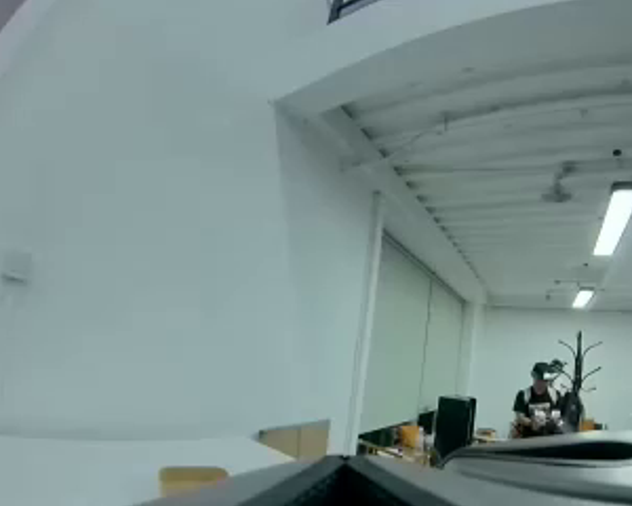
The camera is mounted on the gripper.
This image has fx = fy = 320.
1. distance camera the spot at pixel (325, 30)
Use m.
approx. 1.506 metres
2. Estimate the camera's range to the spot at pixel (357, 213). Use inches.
approx. 84.0 inches
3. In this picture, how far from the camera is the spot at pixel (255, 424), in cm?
approx. 134.2 centimetres
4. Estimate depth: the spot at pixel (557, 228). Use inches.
approx. 95.4 inches
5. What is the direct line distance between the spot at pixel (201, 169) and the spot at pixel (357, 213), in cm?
approx. 114.4 centimetres
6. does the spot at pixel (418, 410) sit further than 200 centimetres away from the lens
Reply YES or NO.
YES
